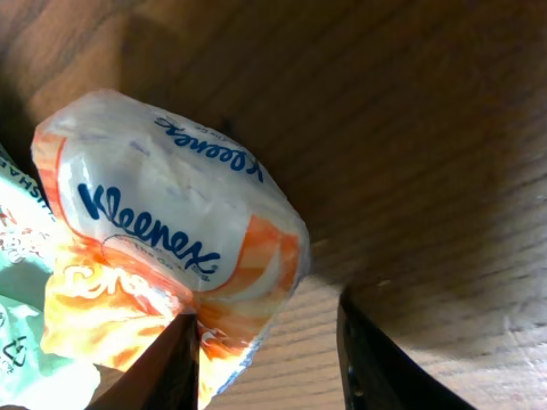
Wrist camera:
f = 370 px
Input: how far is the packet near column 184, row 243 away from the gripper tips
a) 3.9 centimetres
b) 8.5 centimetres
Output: a
